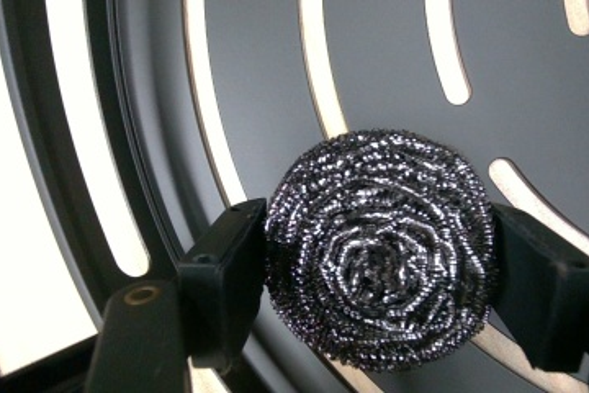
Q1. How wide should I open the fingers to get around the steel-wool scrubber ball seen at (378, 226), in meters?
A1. 0.044

